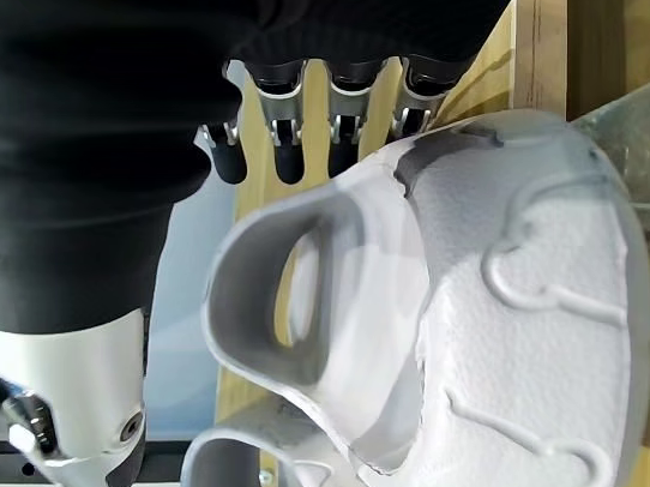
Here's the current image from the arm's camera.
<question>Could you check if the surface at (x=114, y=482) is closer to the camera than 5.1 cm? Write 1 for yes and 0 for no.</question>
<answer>0</answer>
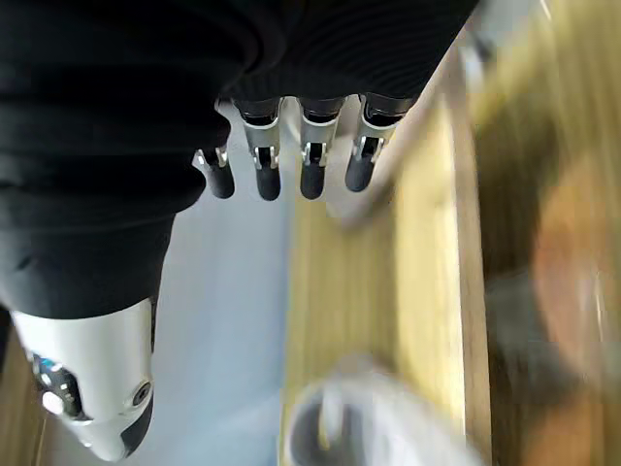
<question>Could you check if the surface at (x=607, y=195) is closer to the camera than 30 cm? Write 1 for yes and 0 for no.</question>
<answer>1</answer>
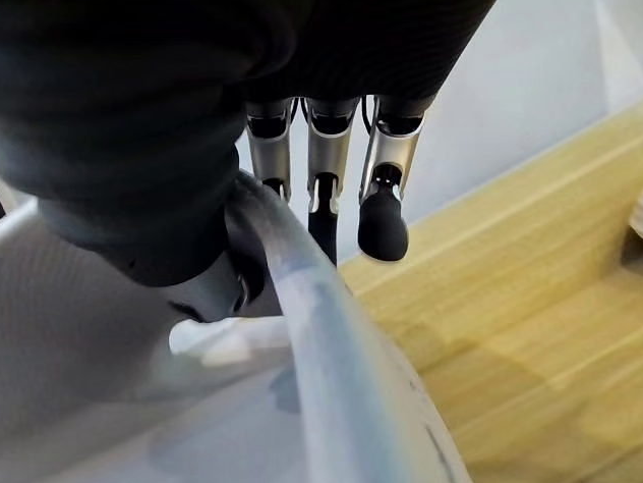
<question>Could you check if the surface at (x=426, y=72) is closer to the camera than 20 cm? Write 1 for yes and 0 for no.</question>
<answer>1</answer>
